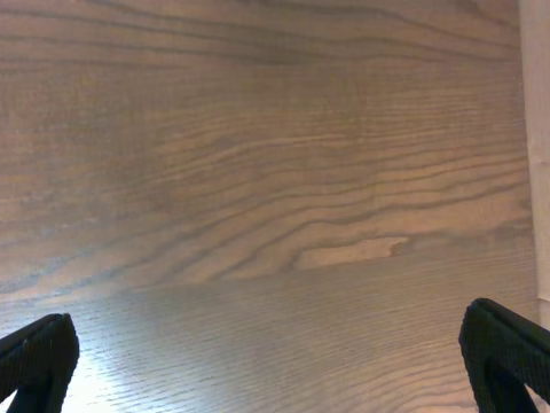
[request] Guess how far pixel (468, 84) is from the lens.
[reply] 0.404 m.
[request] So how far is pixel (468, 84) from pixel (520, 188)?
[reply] 0.130 m.
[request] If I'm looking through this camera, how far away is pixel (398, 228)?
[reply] 0.383 m.
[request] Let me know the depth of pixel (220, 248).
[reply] 0.335 m.
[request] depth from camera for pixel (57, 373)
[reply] 0.084 m.
